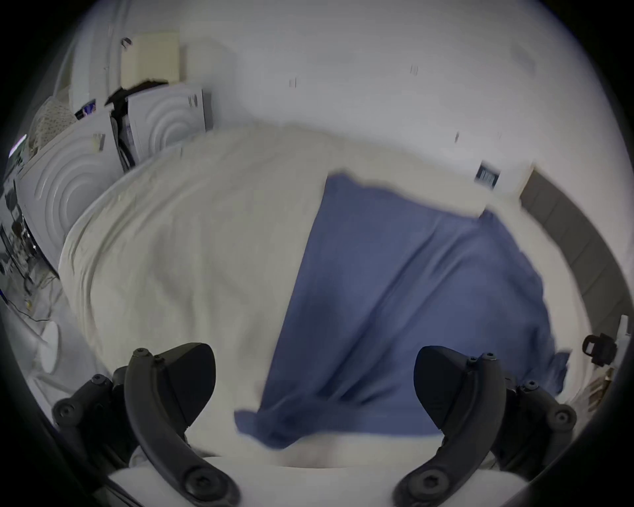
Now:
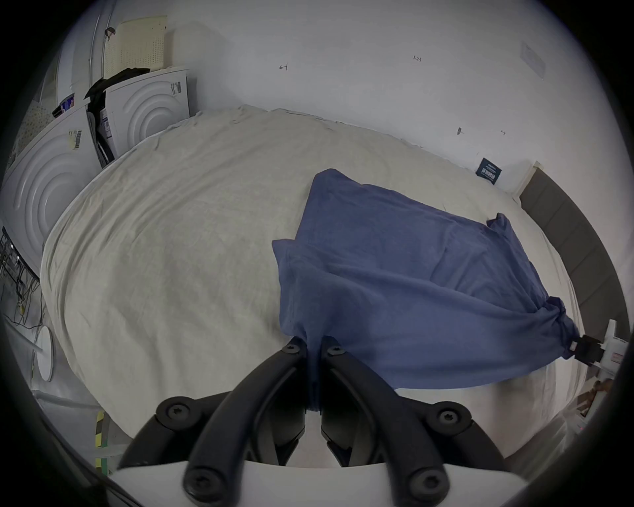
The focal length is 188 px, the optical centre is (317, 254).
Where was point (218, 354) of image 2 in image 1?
[250, 309]
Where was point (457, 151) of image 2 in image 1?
[457, 157]
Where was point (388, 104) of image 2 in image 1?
[391, 116]
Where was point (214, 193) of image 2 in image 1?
[241, 192]
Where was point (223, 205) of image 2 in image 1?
[251, 201]
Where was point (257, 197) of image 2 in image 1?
[279, 195]
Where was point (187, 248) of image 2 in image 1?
[222, 232]
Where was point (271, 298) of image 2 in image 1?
[295, 267]
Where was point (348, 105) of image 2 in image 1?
[353, 118]
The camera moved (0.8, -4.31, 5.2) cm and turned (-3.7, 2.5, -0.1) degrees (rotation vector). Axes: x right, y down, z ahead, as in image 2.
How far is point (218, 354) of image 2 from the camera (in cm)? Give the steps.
Match in image 1: (250, 309)
Lens distortion: too large to triangulate
Depth by eye ≈ 14.1 cm
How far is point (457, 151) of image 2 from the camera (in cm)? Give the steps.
Match in image 1: (457, 157)
Lens distortion: too large to triangulate
Depth by eye ≈ 74.8 cm
